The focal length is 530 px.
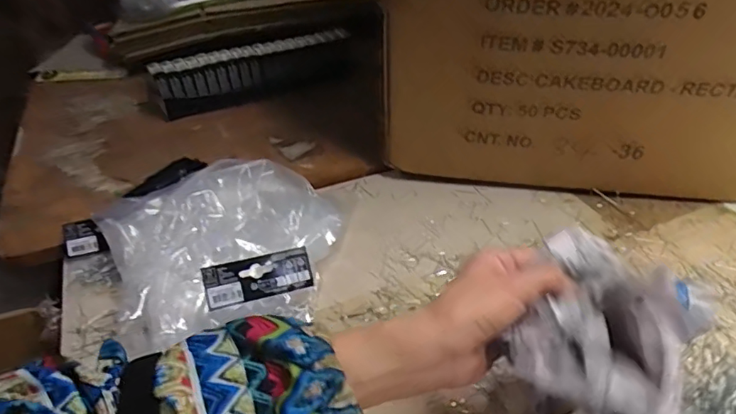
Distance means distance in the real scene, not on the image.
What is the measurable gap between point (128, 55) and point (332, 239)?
59.9cm

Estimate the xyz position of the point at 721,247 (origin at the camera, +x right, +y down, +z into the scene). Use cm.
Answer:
(38.6, 4.5, 58.1)

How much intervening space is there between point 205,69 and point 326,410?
62.8 cm

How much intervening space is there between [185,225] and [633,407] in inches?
15.66

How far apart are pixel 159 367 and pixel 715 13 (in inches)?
22.09

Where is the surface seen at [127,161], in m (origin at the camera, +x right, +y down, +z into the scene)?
(-0.348, -0.065, 0.770)

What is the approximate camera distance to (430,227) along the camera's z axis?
0.628 meters

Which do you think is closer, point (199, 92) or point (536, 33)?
point (536, 33)

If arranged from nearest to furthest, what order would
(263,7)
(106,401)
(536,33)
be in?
1. (106,401)
2. (536,33)
3. (263,7)

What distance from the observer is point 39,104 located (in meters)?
0.846

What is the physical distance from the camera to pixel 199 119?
830 mm

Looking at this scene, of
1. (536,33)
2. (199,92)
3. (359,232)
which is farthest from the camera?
(199,92)

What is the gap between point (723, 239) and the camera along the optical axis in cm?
59.0

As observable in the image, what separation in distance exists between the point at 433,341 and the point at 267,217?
0.907ft

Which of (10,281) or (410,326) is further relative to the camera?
(10,281)

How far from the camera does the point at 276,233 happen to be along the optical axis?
1.805ft

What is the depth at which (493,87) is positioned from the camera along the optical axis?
59.4 centimetres

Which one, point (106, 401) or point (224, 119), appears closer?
point (106, 401)

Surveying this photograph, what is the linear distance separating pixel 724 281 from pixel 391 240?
341 millimetres

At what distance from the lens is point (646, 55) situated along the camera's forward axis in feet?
1.768

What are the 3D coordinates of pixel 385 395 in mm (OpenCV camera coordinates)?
(11, 117, 331)

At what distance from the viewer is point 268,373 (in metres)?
0.319

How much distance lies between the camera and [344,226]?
624 millimetres
